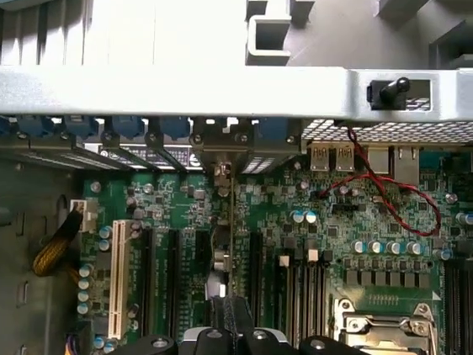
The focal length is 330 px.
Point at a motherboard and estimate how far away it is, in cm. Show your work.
Pixel: (327, 265)
Edges: (81, 244), (453, 266)
Apparent span = √((453 − 81)² + (266 − 244)²) = 373 px
Actual span ≈ 28.1 cm
Distance = focal length × actual span ÷ apparent span = 330 × 28.1 ÷ 373 = 24.9 cm
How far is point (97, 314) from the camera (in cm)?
25.4
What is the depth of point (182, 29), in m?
0.280
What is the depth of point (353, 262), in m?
0.248
